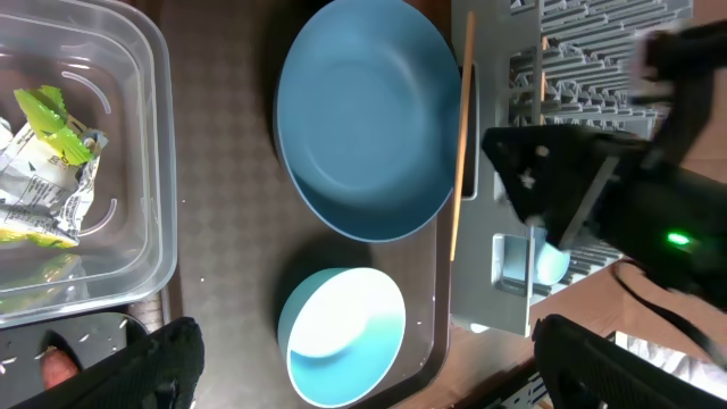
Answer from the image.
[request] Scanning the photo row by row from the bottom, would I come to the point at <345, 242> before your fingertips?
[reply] No.
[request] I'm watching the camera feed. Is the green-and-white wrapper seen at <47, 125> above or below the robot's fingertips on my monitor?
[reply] Above.
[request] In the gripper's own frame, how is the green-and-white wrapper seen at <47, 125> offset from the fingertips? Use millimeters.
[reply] 161 to the left; 27 up; 112 forward
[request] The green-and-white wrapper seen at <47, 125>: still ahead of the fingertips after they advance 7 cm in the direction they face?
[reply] Yes.
